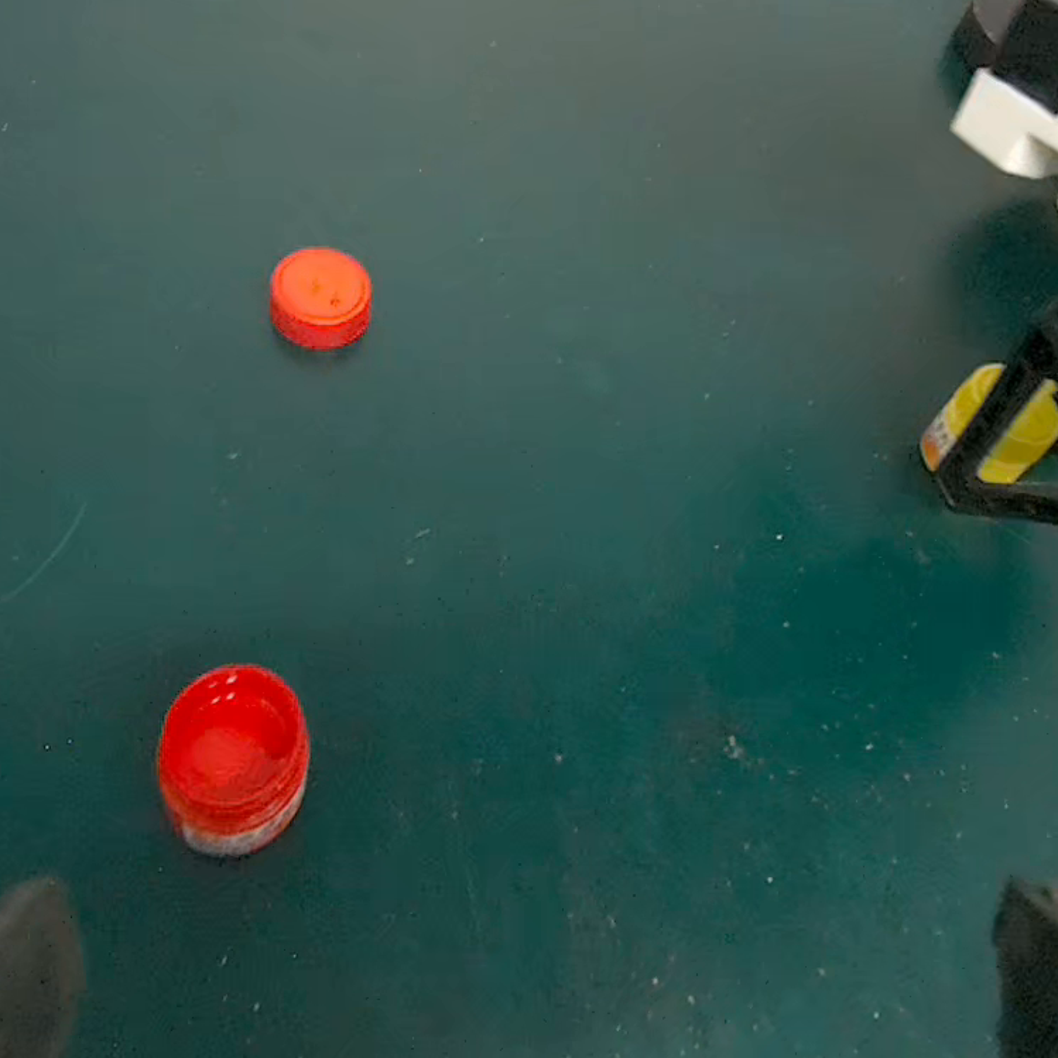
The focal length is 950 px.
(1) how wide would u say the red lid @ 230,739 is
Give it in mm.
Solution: About 32 mm.
